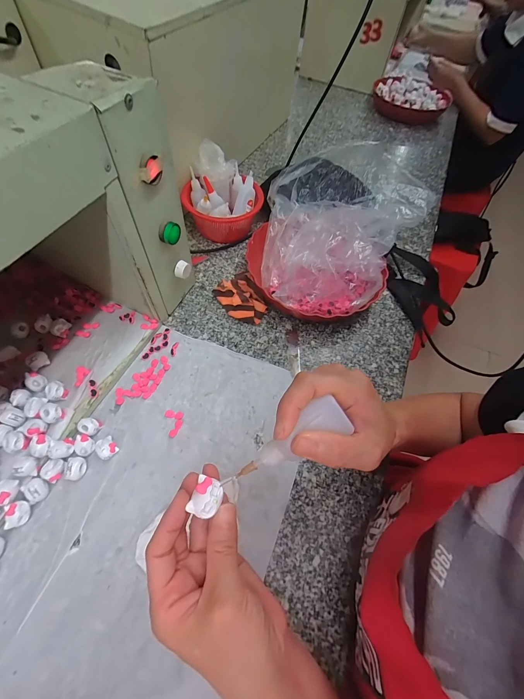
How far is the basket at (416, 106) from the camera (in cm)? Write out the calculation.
Opposite edges: (373, 86), (447, 108)
Actual size: about 25.3 cm
Apparent size = sqrt((447 - 373)^2 + (108 - 86)^2) = 77 px
Focal length: about 290 px
Depth = focal length * actual size / apparent size = 290 * 25.3 / 77 = 95.3 cm
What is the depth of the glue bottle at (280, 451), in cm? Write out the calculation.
Opposite edges: (221, 482), (351, 422)
Actual size: about 9.9 cm
Apparent size = sqrt((351 - 221)^2 + (482 - 422)^2) = 143 px
Depth = focal length * actual size / apparent size = 290 * 9.9 / 143 = 20.1 cm
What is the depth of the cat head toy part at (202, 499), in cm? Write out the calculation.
Opposite edges: (214, 478), (198, 518)
Actual size: about 3.0 cm
Apparent size = sqrt((214 - 198)^2 + (518 - 478)^2) = 43 px
Depth = focal length * actual size / apparent size = 290 * 3.0 / 43 = 20.2 cm
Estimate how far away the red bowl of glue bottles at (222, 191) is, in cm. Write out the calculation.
Opposite edges: (237, 162), (200, 234)
Actual size: about 15.2 cm
Apparent size = sqrt((237 - 200)^2 + (234 - 162)^2) = 81 px
Depth = focal length * actual size / apparent size = 290 * 15.2 / 81 = 54.4 cm
